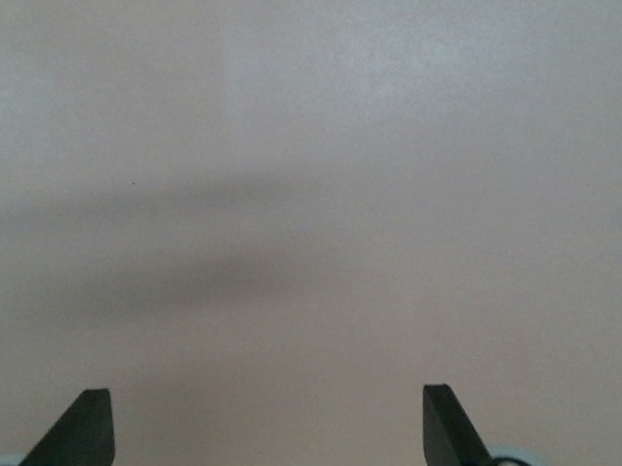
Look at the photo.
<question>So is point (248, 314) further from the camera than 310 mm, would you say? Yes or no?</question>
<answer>Yes.</answer>
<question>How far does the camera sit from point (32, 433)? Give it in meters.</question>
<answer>I'd say 0.635 m.</answer>
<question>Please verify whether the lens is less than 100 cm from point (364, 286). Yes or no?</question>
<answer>Yes.</answer>
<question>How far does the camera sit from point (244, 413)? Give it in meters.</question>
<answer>Point (244, 413) sits about 0.628 m away.</answer>
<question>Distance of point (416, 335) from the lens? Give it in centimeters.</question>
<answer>It's about 60.4 cm away.</answer>
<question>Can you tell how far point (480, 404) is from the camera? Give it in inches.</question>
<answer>Around 24.6 in.</answer>
